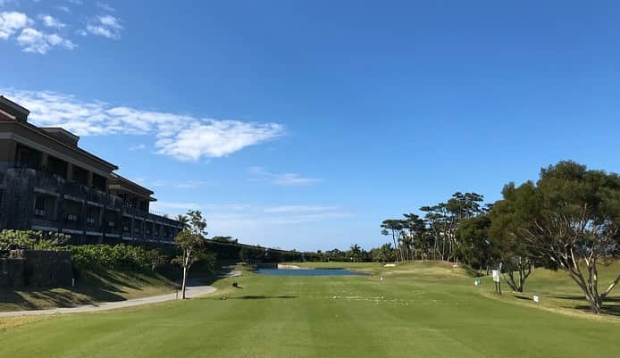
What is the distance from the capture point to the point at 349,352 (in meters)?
15.5

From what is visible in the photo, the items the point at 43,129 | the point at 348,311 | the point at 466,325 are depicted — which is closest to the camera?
the point at 466,325

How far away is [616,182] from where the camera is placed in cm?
3247

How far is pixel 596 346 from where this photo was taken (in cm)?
1720

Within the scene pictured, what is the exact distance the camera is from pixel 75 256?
4384 cm

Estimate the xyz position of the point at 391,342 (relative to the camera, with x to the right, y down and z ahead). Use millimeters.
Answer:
(3415, 6829, 17547)

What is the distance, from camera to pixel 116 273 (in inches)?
1972

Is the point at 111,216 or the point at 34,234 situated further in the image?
the point at 111,216

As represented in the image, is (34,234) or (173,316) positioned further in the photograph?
(34,234)

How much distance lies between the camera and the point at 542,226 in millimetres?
35281

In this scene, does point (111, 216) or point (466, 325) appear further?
point (111, 216)

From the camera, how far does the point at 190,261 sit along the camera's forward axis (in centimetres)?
4625

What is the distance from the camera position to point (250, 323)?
2341cm

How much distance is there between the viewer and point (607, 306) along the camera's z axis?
133ft

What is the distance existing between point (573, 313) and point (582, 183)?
9777 millimetres

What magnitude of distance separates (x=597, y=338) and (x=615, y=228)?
55.2 ft

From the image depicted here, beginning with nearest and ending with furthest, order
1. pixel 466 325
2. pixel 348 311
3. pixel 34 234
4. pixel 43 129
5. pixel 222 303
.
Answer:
pixel 466 325 < pixel 348 311 < pixel 222 303 < pixel 34 234 < pixel 43 129

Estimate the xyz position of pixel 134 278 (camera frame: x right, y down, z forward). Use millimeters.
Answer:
(-22306, 12600, 53375)

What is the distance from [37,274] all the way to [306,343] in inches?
1188

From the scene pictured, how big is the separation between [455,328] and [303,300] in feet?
61.0

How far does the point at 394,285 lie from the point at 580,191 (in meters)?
33.1

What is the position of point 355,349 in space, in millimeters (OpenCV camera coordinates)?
(1720, 6506, 16016)

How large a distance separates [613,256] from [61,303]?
4602cm
